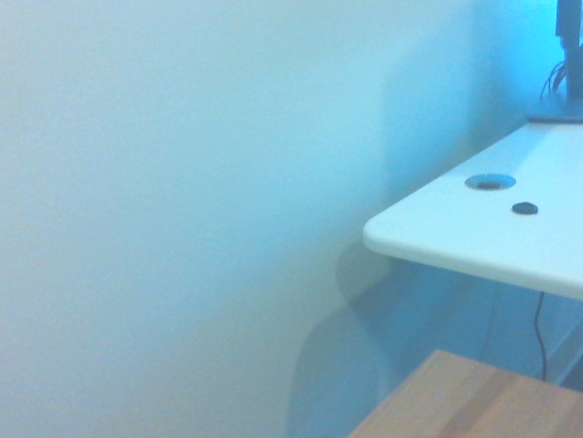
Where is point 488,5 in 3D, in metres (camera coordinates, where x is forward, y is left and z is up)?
(1.248, -0.336, 0.364)

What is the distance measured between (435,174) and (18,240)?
0.733 metres

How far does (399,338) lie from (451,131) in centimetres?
35.4

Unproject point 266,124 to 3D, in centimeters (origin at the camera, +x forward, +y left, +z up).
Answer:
(88.0, 2.9, 11.2)

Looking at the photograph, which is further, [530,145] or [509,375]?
[530,145]

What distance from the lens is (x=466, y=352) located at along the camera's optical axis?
1.434m

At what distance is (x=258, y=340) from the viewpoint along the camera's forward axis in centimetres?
94.1

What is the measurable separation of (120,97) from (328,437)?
620mm

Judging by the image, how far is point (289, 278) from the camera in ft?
3.178

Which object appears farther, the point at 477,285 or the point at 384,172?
the point at 477,285

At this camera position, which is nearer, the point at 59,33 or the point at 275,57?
the point at 59,33

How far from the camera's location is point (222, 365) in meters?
0.899

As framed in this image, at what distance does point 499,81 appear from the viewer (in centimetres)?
133.0

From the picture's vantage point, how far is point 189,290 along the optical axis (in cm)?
83.4

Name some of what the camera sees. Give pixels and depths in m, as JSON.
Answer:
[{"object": "white desk", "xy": [582, 239], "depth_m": 0.820}]

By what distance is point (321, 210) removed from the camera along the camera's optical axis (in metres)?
0.993

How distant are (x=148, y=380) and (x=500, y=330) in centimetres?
93.7

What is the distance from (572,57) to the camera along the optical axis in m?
1.289
